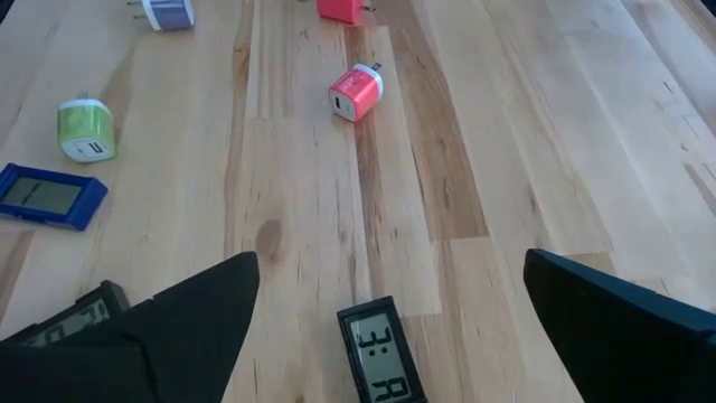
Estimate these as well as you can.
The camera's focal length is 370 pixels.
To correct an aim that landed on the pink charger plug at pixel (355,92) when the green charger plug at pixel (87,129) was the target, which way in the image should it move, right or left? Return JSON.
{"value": "left"}
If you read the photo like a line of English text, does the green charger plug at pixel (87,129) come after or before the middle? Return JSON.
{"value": "before"}
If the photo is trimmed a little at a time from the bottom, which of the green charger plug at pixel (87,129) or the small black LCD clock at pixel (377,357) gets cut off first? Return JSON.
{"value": "the small black LCD clock"}
